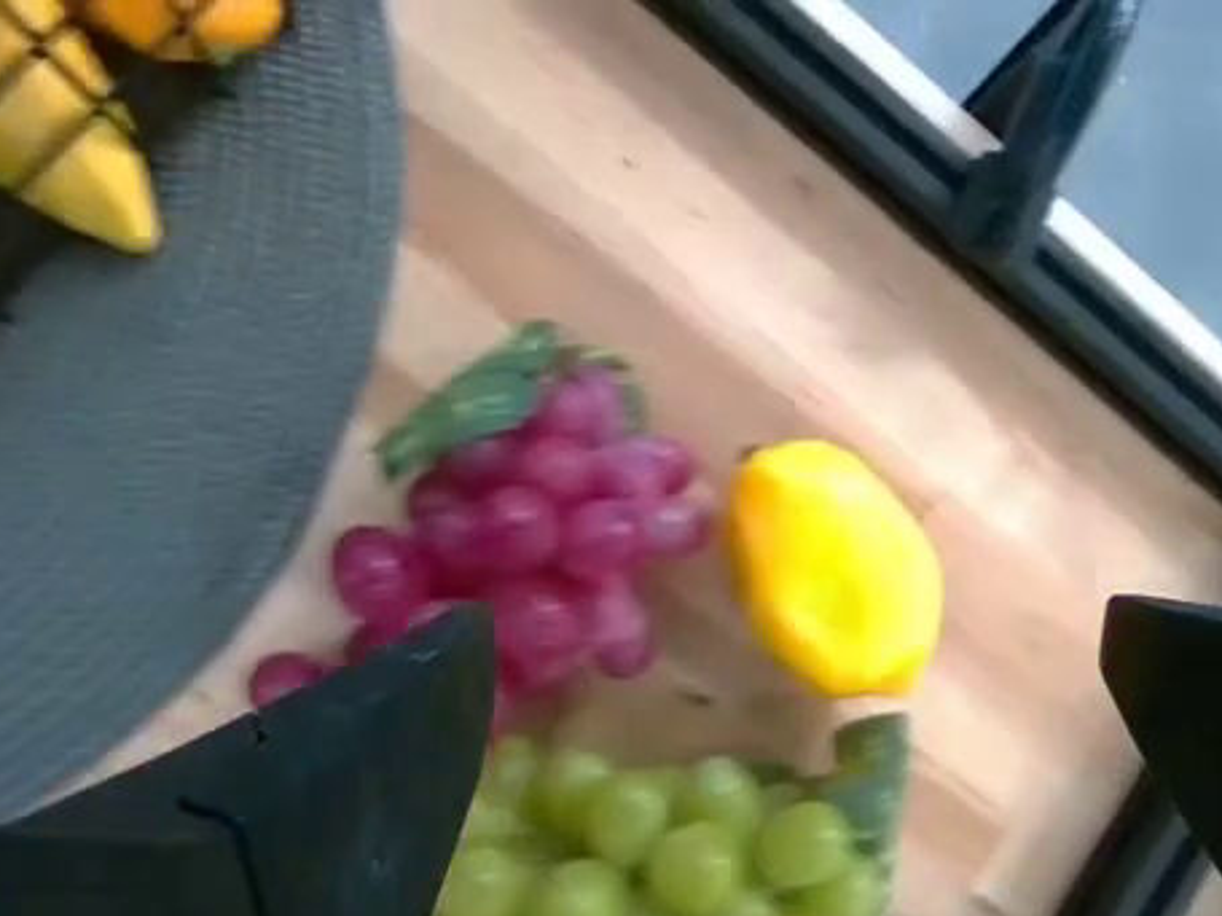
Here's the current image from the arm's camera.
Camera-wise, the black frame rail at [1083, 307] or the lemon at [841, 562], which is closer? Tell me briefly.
The lemon, it seems.
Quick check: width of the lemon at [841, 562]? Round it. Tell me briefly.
About 5 cm, judging by the image.
